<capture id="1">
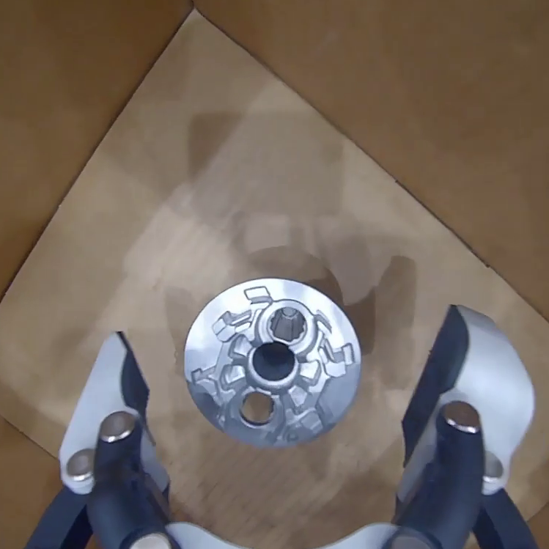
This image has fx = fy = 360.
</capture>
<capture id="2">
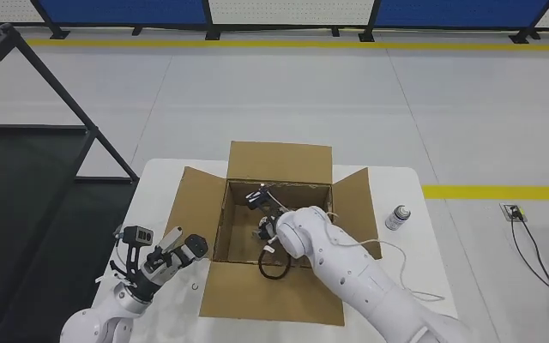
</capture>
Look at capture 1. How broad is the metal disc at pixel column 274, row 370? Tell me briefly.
The metal disc at pixel column 274, row 370: about 0.060m.
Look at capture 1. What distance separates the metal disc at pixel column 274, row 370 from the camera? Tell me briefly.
Somewhere near 0.120m.
